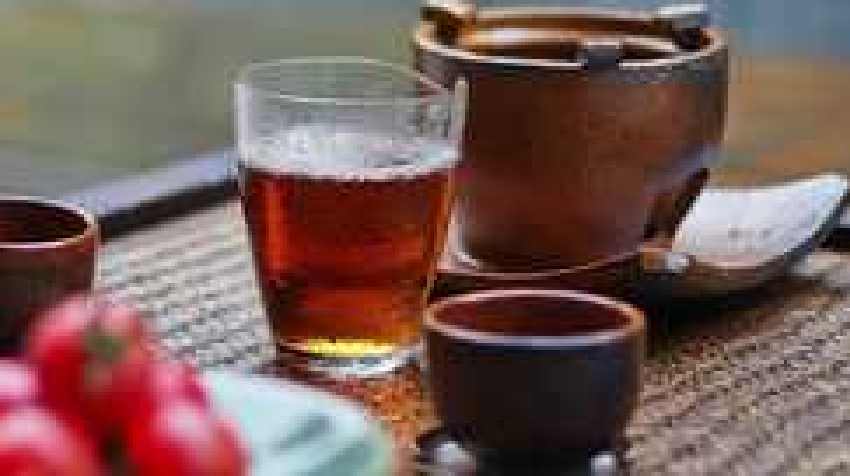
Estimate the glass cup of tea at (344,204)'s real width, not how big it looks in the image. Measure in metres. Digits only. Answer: 0.07
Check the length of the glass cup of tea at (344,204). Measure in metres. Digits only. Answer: 0.11
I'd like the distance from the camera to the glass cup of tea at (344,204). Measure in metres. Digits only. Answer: 1.38
